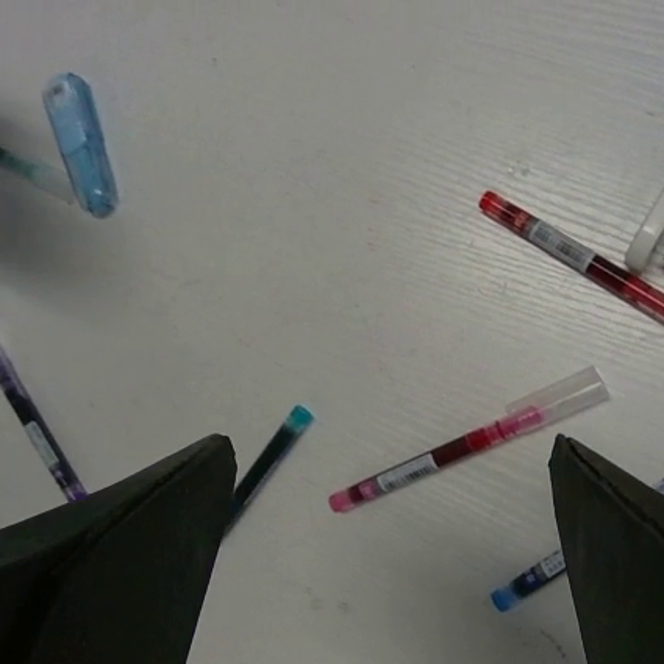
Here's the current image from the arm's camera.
[request] If the hand keeps moving straight where it points, how far until the fingertips are level with the thin teal-marked pen at (47, 178)?
[reply] 0.249 m
[request] Which way is the thin teal-marked pen at (47, 178) from the gripper, left or right?
[reply] left
